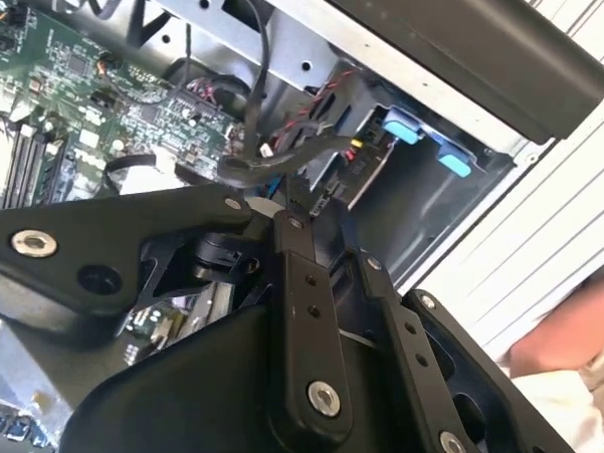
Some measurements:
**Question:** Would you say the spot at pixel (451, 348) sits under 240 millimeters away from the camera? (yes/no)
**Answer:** yes

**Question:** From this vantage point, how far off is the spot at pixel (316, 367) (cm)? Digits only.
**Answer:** 6.9

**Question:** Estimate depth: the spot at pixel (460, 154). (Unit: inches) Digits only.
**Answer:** 7.3

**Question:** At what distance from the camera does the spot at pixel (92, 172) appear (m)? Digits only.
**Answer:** 0.333

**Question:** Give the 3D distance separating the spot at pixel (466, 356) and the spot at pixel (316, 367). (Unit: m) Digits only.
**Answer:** 0.050

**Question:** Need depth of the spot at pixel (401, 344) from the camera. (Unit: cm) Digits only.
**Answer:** 8.5

